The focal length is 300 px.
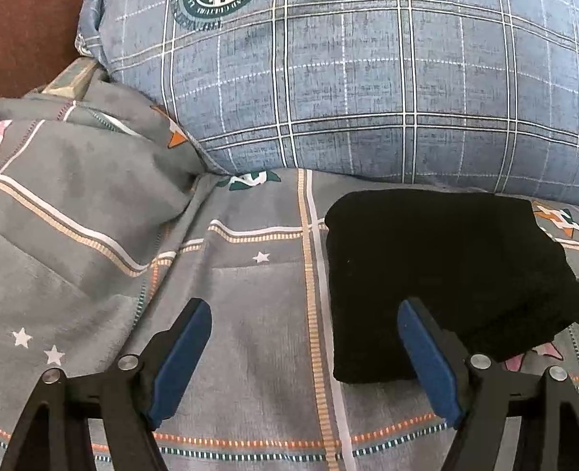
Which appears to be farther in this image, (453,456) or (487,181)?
(487,181)

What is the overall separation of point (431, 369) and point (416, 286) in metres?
0.095

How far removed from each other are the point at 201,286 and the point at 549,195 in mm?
518

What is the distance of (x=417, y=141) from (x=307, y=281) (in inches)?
9.25

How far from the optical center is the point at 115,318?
0.208 meters

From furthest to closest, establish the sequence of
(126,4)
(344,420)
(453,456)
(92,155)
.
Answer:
1. (126,4)
2. (92,155)
3. (344,420)
4. (453,456)

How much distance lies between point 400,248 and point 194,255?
0.189m

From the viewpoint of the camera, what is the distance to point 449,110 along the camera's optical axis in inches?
12.24

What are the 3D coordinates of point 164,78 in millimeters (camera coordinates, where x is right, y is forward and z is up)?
(-173, 339, 210)

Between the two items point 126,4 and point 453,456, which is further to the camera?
point 126,4

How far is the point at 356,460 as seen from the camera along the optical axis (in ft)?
0.449

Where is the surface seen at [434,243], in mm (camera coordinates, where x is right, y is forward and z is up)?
(98, 184, -6)

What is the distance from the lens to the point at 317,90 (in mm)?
326

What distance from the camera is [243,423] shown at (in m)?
0.161

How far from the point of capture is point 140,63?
1.090 feet

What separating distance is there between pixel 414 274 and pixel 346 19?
0.309 m

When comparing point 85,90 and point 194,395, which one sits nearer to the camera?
point 194,395

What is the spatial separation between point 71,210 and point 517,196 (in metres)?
0.572

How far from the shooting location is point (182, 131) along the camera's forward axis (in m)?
0.371

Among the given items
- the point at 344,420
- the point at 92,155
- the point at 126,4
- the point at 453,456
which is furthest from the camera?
the point at 126,4

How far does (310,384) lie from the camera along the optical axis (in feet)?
0.586

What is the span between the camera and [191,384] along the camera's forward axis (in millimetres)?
181

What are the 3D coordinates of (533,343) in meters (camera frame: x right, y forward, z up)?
(0.156, 0.134, -0.073)
